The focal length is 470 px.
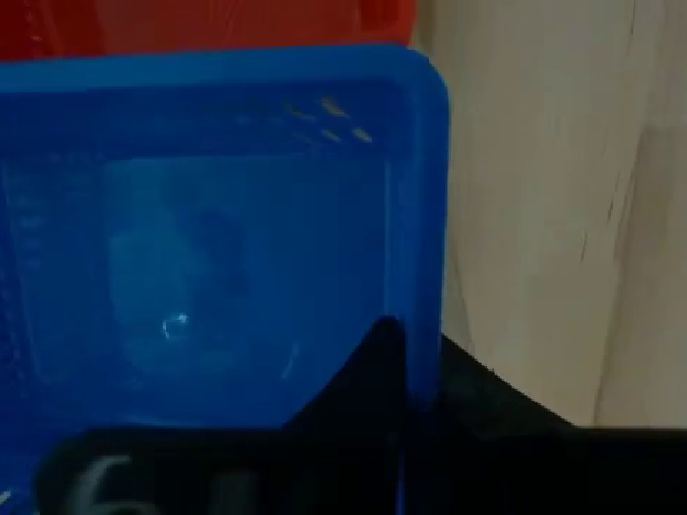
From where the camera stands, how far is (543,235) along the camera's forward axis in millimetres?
224

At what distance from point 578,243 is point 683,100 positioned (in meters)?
0.081

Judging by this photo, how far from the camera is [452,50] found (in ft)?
0.701

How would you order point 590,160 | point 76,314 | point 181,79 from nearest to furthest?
point 181,79 < point 76,314 < point 590,160

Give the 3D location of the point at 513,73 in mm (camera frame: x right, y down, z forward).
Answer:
(80, -86, 213)

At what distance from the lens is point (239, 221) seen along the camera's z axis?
0.593 ft

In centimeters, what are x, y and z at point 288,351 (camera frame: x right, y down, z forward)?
(-2.2, 3.8, 18.8)

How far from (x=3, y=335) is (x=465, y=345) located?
0.671 ft

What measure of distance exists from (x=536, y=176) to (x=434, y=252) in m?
0.167

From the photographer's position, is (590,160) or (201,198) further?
(590,160)

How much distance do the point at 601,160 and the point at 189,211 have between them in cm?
18.9

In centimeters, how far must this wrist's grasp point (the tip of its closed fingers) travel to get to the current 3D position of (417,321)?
3.2

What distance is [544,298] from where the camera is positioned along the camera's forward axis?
22.9 cm

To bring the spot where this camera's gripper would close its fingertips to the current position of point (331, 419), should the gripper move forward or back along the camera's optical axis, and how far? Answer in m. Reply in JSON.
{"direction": "back", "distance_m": 0.048}

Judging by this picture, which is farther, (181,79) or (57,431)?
(57,431)

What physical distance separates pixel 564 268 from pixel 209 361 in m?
0.173

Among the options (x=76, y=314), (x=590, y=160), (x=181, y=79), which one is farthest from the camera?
(x=590, y=160)

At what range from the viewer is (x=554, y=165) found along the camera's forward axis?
218 mm

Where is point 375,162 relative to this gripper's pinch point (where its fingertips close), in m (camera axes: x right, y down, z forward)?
(-0.003, -0.055, 0.060)

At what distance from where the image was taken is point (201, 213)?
7.16 inches

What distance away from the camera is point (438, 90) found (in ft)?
0.245

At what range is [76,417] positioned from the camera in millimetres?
198

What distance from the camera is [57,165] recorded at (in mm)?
182

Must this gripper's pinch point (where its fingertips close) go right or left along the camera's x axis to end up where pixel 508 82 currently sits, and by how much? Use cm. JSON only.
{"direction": "right", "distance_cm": 6.3}

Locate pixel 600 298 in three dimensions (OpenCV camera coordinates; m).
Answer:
(0.130, 0.021, 0.227)

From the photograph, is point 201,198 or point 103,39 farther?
point 103,39

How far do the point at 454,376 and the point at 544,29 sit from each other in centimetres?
19.9
